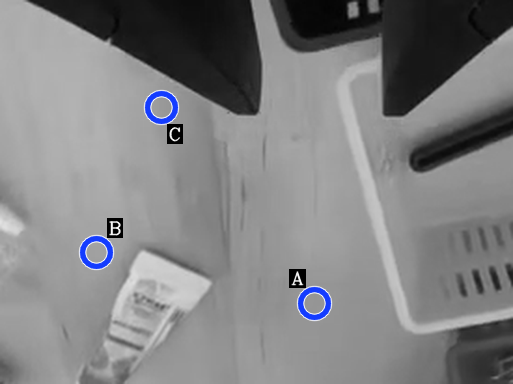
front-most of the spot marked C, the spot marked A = the spot marked C
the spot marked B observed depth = 30.7 cm
